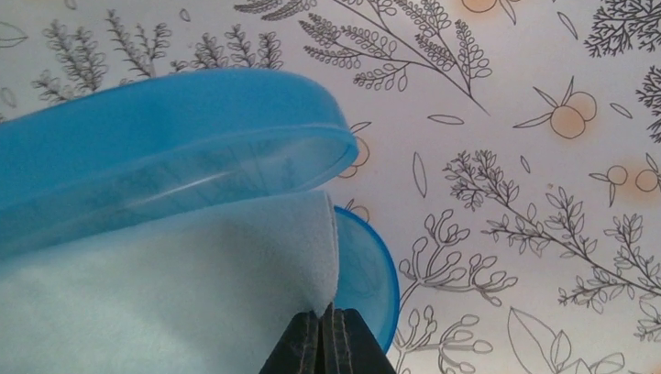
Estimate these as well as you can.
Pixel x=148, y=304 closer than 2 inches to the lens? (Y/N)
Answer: N
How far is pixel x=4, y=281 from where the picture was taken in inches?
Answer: ~4.1 inches
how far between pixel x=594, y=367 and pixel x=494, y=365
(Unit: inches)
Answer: ~1.2 inches
